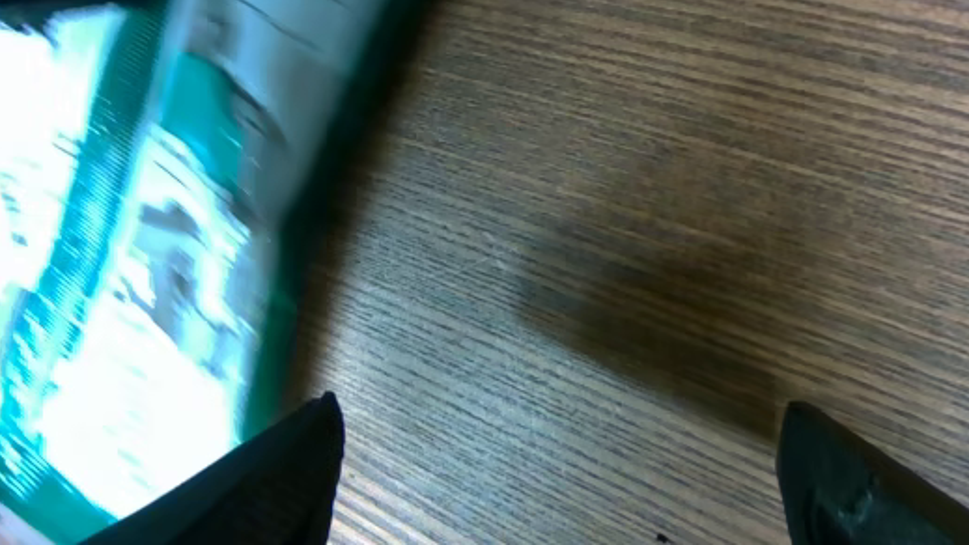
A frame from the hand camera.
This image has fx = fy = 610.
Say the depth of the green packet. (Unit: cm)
15.6 cm

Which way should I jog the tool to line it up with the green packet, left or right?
left

